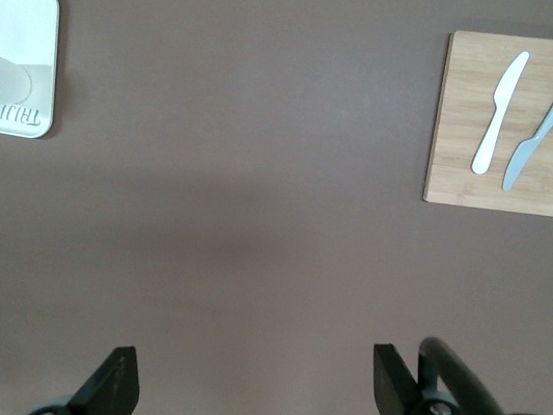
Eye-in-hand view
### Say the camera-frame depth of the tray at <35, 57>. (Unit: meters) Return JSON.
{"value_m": 0.588}

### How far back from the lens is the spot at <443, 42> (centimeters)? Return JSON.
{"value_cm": 55.3}

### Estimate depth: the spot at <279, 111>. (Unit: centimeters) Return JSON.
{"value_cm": 58.4}

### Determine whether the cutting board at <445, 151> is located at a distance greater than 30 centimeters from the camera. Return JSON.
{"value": true}

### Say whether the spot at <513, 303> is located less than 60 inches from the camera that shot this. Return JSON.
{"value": true}

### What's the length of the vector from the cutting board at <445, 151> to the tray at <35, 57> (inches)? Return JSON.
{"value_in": 24.1}

